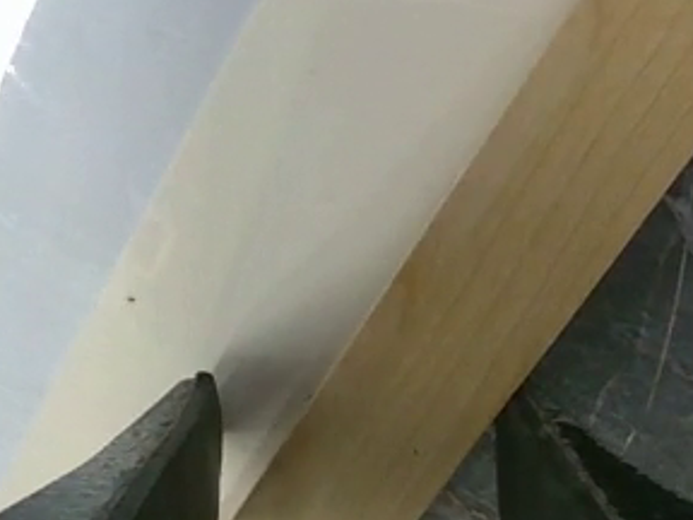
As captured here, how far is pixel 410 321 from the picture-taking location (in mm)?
145

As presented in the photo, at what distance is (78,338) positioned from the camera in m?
0.156

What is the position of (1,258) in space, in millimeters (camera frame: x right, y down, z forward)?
(-50, 0, 153)

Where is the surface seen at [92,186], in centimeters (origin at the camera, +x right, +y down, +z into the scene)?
(-3.6, -1.0, 14.7)

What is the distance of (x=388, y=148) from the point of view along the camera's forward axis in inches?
5.50

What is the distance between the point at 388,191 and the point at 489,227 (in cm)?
1.5

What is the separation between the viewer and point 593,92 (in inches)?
5.18

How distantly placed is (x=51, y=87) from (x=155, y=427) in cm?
5.2

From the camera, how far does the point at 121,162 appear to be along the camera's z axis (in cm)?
14.6

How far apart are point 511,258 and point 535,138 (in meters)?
0.017

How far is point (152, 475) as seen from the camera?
0.104 metres

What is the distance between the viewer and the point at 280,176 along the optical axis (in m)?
0.143

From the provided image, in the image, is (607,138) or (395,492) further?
(395,492)

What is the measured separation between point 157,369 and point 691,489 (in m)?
0.081

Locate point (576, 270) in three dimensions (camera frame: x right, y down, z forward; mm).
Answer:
(31, 2, 140)

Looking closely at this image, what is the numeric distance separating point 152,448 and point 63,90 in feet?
0.183

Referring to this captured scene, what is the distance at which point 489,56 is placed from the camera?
0.134 meters

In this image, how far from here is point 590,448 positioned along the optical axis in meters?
0.113

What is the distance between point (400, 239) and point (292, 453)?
0.037 metres
